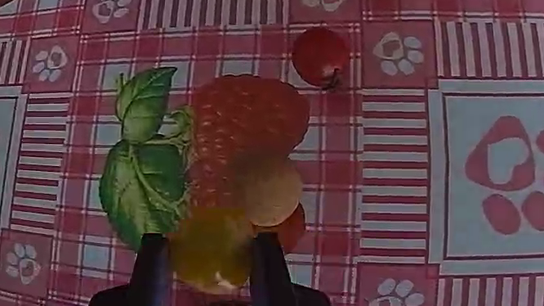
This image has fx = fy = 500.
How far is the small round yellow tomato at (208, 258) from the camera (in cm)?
12.5
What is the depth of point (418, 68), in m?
0.18
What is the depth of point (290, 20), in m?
0.20
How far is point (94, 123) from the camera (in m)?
0.22
